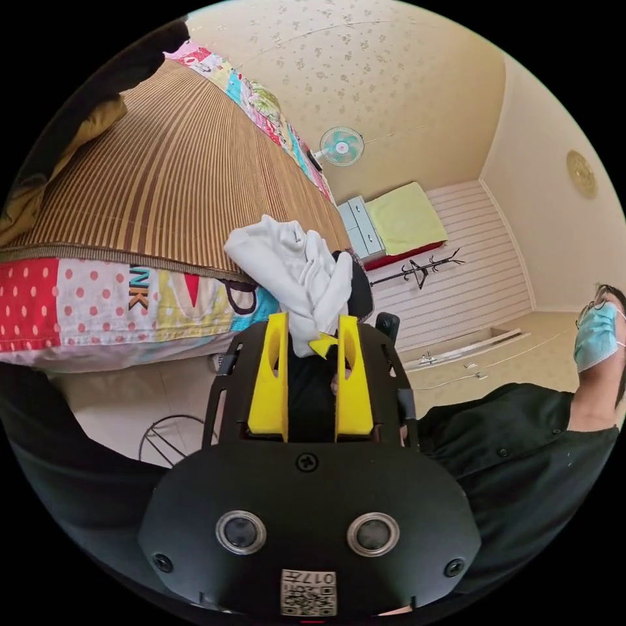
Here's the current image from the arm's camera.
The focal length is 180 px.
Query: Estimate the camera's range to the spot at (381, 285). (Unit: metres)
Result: Approximately 4.12 metres.
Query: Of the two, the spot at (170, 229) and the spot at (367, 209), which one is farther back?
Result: That's the spot at (367, 209).
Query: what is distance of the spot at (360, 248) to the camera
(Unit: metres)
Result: Around 3.53 metres.
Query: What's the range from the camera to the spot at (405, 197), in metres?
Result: It's 3.21 metres away.
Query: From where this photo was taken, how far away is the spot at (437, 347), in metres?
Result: Roughly 3.56 metres.
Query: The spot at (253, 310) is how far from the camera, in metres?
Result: Depth: 0.53 metres.
